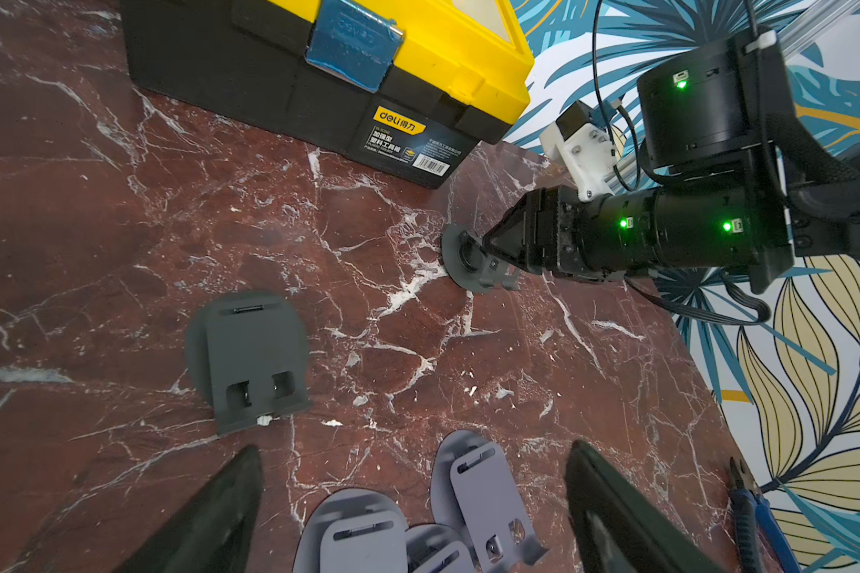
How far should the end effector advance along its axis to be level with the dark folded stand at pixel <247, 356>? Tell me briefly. 12.6 centimeters ahead.
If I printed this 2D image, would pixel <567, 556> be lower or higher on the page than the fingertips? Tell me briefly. Pixel <567, 556> is lower in the 2D image.
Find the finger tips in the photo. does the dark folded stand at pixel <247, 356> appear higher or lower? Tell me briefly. The dark folded stand at pixel <247, 356> is higher in the photo.
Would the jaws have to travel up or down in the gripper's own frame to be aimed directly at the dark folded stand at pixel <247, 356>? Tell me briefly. Shift down.
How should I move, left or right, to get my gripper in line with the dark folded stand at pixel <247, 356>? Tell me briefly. Left, no doubt.
